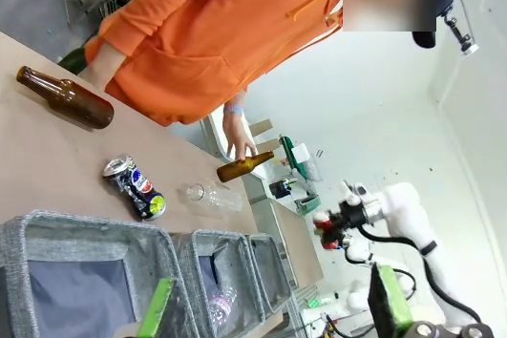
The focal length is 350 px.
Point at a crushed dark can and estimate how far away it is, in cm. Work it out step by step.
Position in the image: (122, 173)
Endpoints: (110, 161), (160, 215)
Apparent size = sqrt((160 - 110)**2 + (215 - 161)**2) = 74 px
Physical size ~ 13.2 cm
Depth = focal length * physical size / apparent size = 350 * 13.2 / 74 = 62.4 cm
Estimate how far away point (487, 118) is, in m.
2.720
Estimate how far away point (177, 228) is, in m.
0.754
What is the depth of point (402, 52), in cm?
302.8
